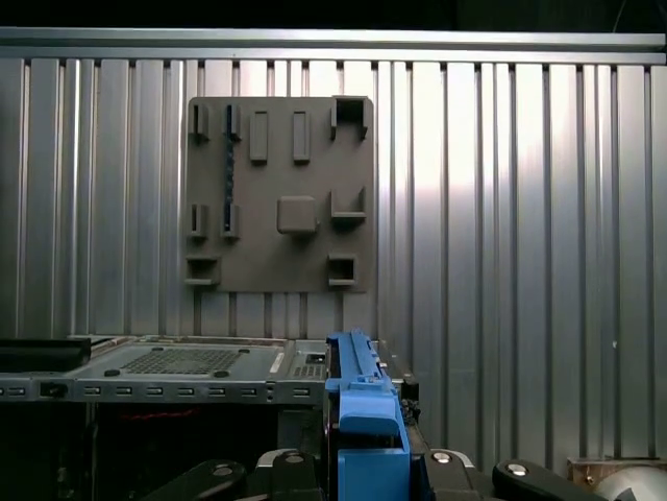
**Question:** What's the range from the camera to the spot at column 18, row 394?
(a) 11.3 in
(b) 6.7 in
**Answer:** (a)

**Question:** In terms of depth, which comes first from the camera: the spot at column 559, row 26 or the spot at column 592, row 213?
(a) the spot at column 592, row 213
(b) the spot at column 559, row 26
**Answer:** (a)

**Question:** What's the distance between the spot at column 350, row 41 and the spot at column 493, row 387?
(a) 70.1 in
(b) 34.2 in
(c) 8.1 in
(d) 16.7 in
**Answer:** (d)

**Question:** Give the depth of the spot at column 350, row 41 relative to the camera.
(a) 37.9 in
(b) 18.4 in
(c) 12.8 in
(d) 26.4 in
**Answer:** (b)

